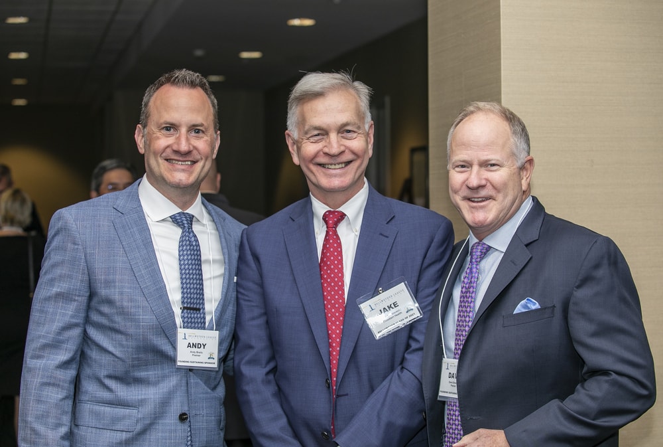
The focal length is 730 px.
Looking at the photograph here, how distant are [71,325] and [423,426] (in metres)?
1.16

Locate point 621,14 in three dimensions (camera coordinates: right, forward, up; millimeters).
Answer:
(1160, 2934, 836)

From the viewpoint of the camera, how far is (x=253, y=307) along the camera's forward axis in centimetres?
248

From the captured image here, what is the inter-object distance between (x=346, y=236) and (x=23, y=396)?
1.16 m

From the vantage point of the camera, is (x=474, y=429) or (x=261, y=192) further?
(x=261, y=192)

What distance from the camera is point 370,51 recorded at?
30.4 feet

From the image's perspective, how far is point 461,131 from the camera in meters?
2.24

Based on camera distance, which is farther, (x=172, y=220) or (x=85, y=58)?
(x=85, y=58)

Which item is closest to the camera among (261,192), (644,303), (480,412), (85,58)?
(480,412)

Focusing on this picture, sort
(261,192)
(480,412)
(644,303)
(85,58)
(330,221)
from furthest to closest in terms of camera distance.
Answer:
(261,192), (85,58), (644,303), (330,221), (480,412)

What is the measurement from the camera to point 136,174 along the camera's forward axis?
523cm

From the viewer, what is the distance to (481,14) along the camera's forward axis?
2955 mm

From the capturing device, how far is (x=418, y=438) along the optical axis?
2426 millimetres

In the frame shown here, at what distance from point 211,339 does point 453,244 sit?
2.91 ft

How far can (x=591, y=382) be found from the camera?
194 centimetres

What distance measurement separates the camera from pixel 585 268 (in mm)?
1967

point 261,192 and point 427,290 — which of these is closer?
point 427,290

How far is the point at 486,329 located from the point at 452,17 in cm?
163

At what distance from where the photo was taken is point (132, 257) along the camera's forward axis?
240 cm

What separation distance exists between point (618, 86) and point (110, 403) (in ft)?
7.36

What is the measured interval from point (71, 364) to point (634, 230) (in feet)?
7.15

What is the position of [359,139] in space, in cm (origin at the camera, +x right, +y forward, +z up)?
(9, 245, 28)

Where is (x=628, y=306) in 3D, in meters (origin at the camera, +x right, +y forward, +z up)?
(0.79, 1.94, -0.22)
